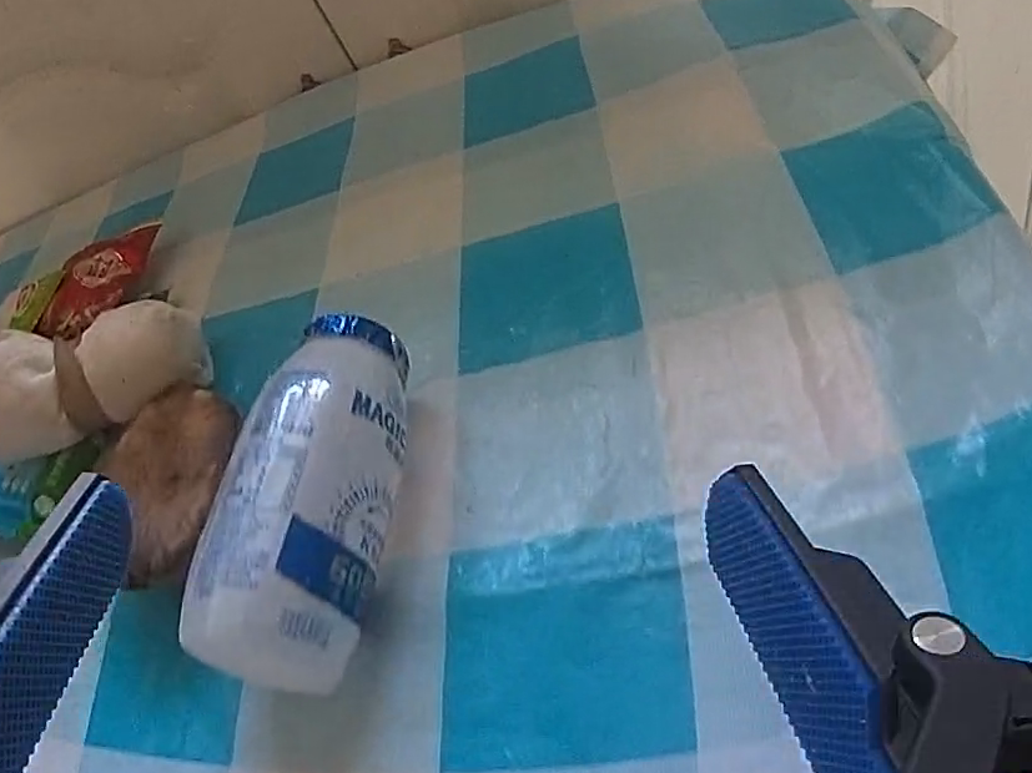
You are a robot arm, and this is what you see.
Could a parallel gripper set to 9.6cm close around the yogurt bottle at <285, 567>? Yes
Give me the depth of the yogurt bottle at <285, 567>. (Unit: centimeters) 15.1cm
